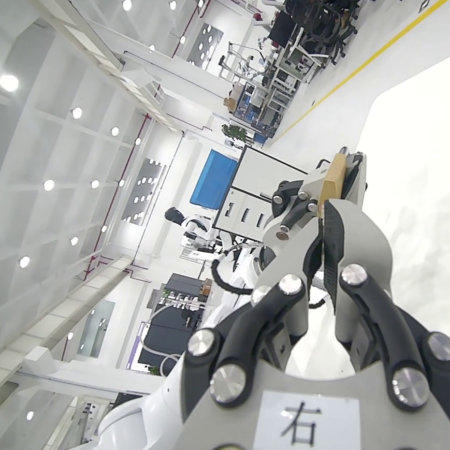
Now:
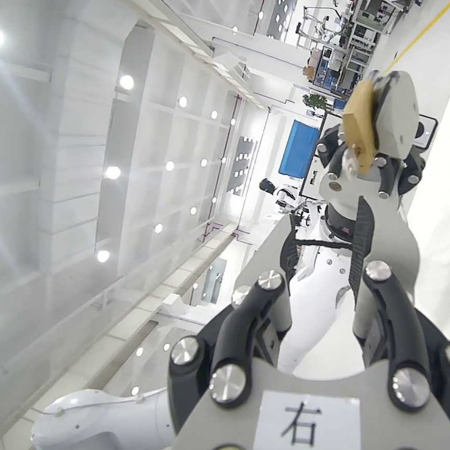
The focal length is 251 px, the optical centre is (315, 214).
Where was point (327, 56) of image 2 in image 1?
[249, 92]
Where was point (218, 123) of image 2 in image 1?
[119, 141]
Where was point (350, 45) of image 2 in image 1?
[272, 86]
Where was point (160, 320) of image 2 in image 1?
[21, 381]
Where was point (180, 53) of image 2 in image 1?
[83, 60]
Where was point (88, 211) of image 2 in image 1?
out of view
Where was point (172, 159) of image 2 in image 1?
[53, 177]
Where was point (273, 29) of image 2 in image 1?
[194, 55]
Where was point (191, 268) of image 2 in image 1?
[66, 313]
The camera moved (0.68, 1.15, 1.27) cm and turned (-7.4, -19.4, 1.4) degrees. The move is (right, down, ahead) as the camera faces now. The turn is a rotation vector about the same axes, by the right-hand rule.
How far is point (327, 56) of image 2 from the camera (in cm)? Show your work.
In image 1: (249, 92)
Lens distortion: small
Without the rotation = (249, 92) rotated by (7.4, 19.4, -1.4) degrees = (331, 55)
Parallax in x = 331 − 327 = 4 px, too small to triangulate
Depth ≈ 511.0 cm
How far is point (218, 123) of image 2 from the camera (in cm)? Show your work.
In image 1: (119, 141)
Lens distortion: too large to triangulate
Depth ≈ 593.7 cm
